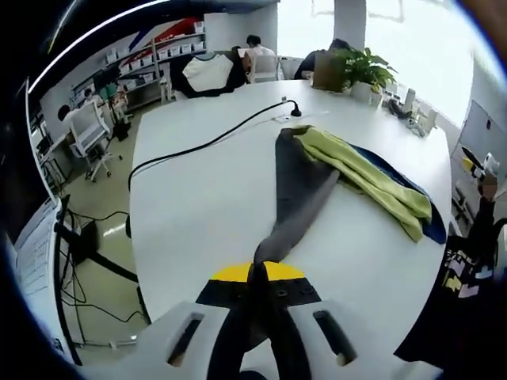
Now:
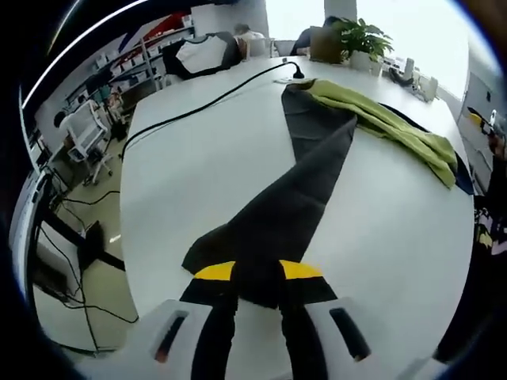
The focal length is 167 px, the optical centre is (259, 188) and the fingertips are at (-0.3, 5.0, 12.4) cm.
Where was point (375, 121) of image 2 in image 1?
[355, 179]
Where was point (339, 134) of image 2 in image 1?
[320, 191]
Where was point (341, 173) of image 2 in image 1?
[315, 232]
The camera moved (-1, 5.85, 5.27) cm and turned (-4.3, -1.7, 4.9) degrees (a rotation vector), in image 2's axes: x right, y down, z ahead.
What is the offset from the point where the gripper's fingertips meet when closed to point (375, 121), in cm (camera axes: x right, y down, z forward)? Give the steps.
In image 1: (355, 179)
Lens distortion: too large to triangulate
Depth by eye: about 21.1 cm
Right of the camera: about 19.3 cm
Down from the camera: about -11.1 cm
From the fingertips = (right, down, depth) - fingertips = (19.3, -11.1, 21.1) - (-0.3, 5.0, 12.4) = (19.6, -16.1, 8.7) cm
Is that point where the fingertips would close? no
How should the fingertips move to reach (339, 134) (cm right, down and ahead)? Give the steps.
In image 1: (320, 191)
Lens distortion: too large to triangulate
Depth by eye: about 21.4 cm
Right of the camera: about 11.6 cm
Down from the camera: about -7.8 cm
From the fingertips = (right, down, depth) - fingertips = (11.6, -7.8, 21.4) - (-0.3, 5.0, 12.4) = (11.9, -12.8, 9.0) cm
Is that point where the fingertips would close? no
